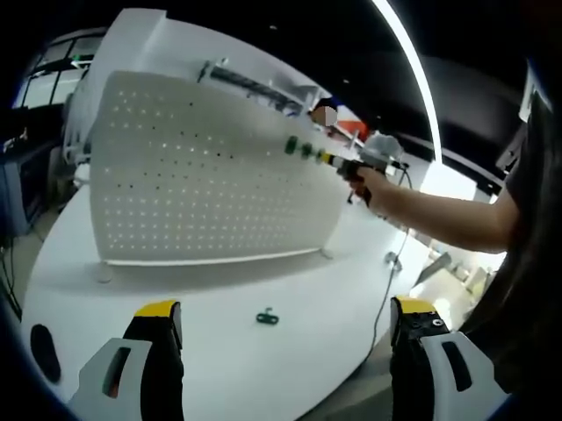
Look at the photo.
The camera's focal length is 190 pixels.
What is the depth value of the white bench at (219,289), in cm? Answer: 35.5 cm
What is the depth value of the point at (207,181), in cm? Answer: 32.8 cm
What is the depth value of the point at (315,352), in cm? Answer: 27.9 cm
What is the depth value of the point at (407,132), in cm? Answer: 359.9 cm
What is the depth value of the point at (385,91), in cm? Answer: 242.5 cm
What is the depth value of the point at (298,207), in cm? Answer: 50.7 cm
